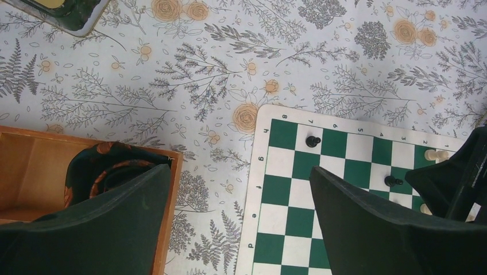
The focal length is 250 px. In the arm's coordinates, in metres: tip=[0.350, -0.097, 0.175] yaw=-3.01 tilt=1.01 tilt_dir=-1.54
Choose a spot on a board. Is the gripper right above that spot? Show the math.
Board: at (366, 151)
Where the gripper would land: (220, 171)
Error right in the picture ≈ 0.204 m
Error up in the picture ≈ 0.028 m
Picture right, in the arm's axes = (cos(yaw), sin(yaw)) = (cos(-3.01), sin(-3.01)) = (-0.991, -0.131)
Picture up, in the arm's axes = (-sin(yaw), cos(yaw)) = (0.131, -0.991)
Move = error right × picture right + error up × picture up = 0.204 × (-0.991, -0.131) + 0.028 × (0.131, -0.991) = (-0.198, -0.054) m
New position = tip + move = (0.350, -0.097) + (-0.198, -0.054) = (0.152, -0.151) m
Distance to move = √((-0.198)² + (-0.054)²) = 0.205 m
Lined up (within 0.02 m)? 0.205 ≥ 0.02, so no
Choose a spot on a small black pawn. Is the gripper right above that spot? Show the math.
Small black pawn: at (313, 140)
Where the gripper would land: (220, 171)
Error right in the picture ≈ 0.120 m
Error up in the picture ≈ 0.041 m
Picture right, in the arm's axes = (cos(yaw), sin(yaw)) = (cos(-3.01), sin(-3.01)) = (-0.991, -0.131)
Picture up, in the arm's axes = (-sin(yaw), cos(yaw)) = (0.131, -0.991)
Move = error right × picture right + error up × picture up = 0.120 × (-0.991, -0.131) + 0.041 × (0.131, -0.991) = (-0.114, -0.056) m
New position = tip + move = (0.350, -0.097) + (-0.114, -0.056) = (0.236, -0.153) m
Distance to move = √((-0.114)² + (-0.056)²) = 0.127 m
Lined up (within 0.02 m)? 0.127 ≥ 0.02, so no
